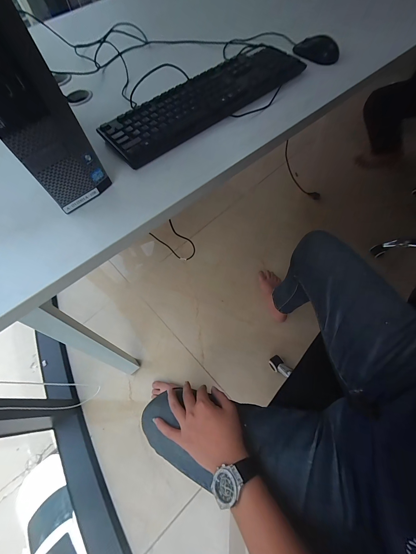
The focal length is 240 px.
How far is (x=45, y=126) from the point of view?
30.5 cm

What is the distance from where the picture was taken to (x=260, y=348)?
3.317 feet

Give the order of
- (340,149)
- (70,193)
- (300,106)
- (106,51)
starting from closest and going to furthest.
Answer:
(70,193)
(300,106)
(106,51)
(340,149)

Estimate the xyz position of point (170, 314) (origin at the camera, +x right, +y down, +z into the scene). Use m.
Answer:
(-0.168, 0.168, 1.100)

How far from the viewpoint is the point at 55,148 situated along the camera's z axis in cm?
32.9

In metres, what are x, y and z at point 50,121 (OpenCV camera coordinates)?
(-0.197, -0.195, 0.306)

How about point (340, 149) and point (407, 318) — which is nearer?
point (407, 318)

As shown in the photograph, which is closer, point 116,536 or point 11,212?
point 11,212

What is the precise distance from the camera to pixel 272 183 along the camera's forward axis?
1274mm

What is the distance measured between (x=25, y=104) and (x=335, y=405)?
2.206 feet

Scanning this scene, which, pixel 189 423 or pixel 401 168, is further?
pixel 401 168

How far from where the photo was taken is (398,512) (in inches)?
12.78

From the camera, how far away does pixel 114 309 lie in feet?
3.97

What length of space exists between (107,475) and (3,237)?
88.4cm

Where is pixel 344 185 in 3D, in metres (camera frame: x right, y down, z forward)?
(0.818, -0.552, 1.461)

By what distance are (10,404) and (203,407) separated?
603 millimetres

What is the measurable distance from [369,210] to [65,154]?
1.37m

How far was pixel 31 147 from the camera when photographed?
31.0 cm

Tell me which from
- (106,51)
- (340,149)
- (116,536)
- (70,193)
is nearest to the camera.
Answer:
(70,193)

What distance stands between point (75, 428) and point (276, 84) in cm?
122.2

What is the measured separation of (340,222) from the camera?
1285mm

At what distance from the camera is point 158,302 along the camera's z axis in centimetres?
113.5

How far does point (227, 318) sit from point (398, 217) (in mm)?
999
